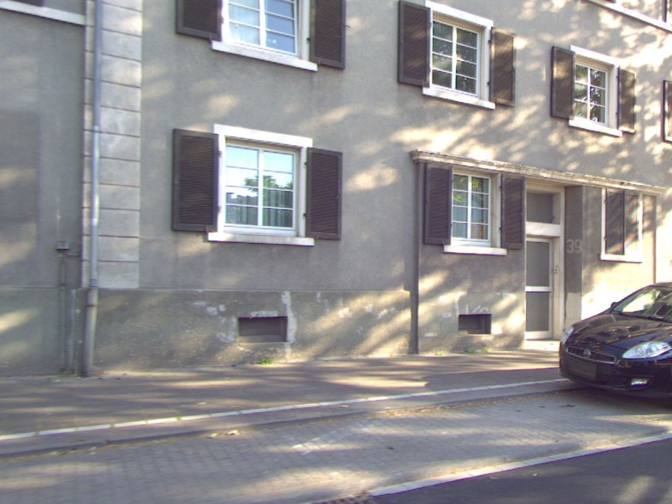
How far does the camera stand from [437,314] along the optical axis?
10560mm

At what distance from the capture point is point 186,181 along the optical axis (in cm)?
897

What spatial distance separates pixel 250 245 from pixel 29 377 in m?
3.38

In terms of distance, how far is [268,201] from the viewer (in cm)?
1008

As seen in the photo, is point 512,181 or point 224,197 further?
point 512,181

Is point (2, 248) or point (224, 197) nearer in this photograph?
point (2, 248)

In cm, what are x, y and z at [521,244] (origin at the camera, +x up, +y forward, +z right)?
(16, 1194, 398)

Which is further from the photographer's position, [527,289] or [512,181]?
[527,289]

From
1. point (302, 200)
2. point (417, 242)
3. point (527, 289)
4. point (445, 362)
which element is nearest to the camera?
point (445, 362)

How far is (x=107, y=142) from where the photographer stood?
8.61 m

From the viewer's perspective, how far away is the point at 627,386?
6311mm

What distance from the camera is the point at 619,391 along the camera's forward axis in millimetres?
7114

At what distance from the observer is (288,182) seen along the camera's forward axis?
9.77 metres

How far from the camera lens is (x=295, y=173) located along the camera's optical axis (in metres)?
9.78

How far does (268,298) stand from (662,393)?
588cm

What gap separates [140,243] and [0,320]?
1937 mm

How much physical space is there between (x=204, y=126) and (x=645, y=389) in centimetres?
713

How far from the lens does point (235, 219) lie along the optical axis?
9.43 meters

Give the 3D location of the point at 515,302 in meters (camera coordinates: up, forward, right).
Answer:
(-0.99, 11.33, 3.66)

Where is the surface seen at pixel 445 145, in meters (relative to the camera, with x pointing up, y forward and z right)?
(1.96, 10.96, 2.12)

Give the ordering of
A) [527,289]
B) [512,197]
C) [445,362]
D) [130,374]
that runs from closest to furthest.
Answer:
[130,374] < [445,362] < [512,197] < [527,289]

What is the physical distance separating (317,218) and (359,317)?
1.78 m

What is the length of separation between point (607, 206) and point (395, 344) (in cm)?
616
